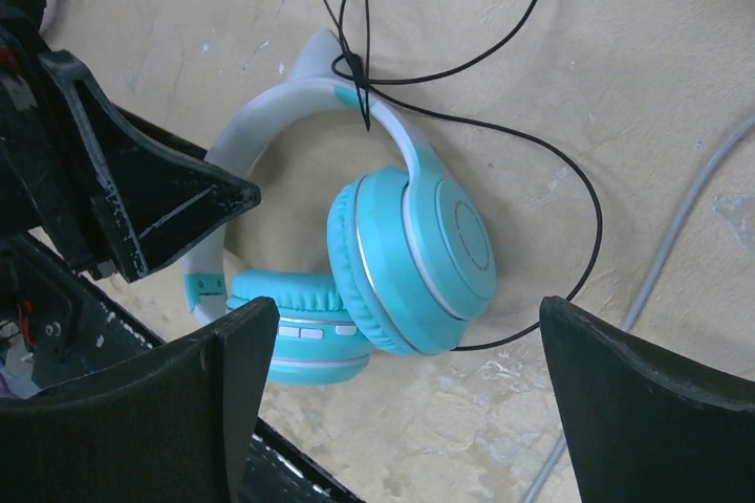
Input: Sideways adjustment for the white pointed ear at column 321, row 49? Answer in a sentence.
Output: Laterally, the white pointed ear at column 321, row 49 lies away from the gripper tips by 53 mm to the left.
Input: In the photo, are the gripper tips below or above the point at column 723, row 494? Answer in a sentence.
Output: In the photo, the gripper tips are above the point at column 723, row 494.
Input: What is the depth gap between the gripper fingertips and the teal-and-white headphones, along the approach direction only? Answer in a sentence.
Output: In the pointing direction, the distance still to close between the jaws and the teal-and-white headphones is 23 mm.
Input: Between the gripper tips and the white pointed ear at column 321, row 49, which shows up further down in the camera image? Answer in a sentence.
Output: In the camera image, the gripper tips appear further down.
